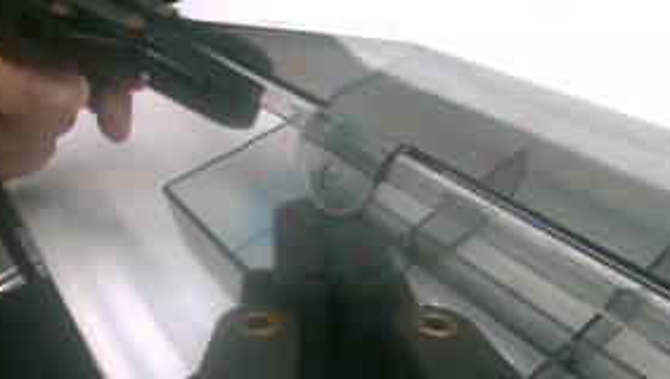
Prompt: Determine the distance from pixel (188, 91) to pixel (510, 20).
[A] 70.5cm [B] 42.9cm [C] 15.8cm [D] 26.0cm
Response: [D]

Prompt: Is pixel (60, 188) less than 10cm away from where the picture was taken?
[A] No [B] Yes
Response: [A]

Prompt: How far does the camera sit from pixel (510, 20)?
[A] 50.2cm [B] 35.8cm
Response: [B]

Prompt: Which is at less depth: pixel (159, 195) or pixel (188, 91)?
[A] pixel (159, 195) [B] pixel (188, 91)
Response: [B]

